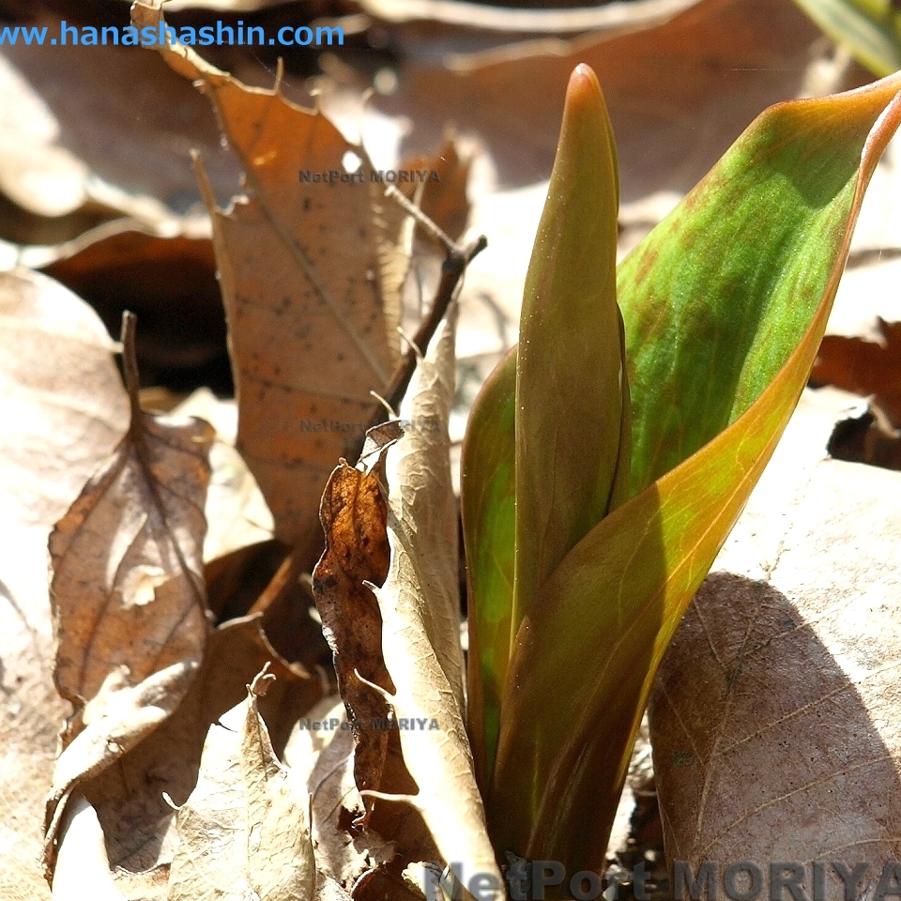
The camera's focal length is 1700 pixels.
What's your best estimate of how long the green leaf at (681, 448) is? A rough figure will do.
8 cm

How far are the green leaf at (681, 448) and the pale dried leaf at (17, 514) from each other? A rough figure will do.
10 cm

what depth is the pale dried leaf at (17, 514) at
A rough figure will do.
22 cm

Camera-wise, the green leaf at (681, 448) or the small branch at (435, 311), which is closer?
the green leaf

